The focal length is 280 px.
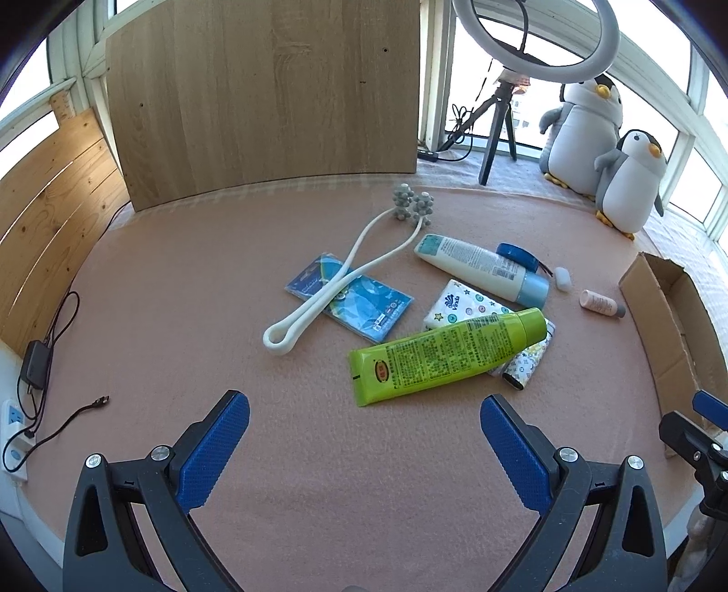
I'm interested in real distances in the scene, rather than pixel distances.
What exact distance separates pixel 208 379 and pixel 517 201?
0.47 meters

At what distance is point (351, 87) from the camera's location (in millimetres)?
311

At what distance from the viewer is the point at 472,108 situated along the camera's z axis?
1.230 feet

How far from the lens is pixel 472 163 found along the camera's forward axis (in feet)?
1.48

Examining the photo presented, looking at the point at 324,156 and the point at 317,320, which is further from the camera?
the point at 324,156

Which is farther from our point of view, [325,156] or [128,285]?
[325,156]

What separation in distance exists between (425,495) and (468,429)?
6.1 cm

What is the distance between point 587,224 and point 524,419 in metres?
0.39

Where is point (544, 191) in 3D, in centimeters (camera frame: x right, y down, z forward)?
(33.6, -22.4, 41.3)

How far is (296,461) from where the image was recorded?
7.04 inches

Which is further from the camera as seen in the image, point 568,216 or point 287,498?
point 568,216

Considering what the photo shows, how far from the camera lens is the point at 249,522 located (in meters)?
0.15

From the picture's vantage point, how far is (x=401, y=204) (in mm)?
315

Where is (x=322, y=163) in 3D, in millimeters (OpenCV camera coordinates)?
(-68, -232, 397)

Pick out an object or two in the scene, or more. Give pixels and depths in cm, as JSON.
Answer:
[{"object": "pink mat", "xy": [182, 283], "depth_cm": 28.3}, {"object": "tissue pack", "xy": [460, 305], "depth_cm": 22.4}]

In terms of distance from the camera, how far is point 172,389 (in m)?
0.21

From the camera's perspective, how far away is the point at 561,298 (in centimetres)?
26.3

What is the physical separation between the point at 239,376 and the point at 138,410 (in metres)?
0.12
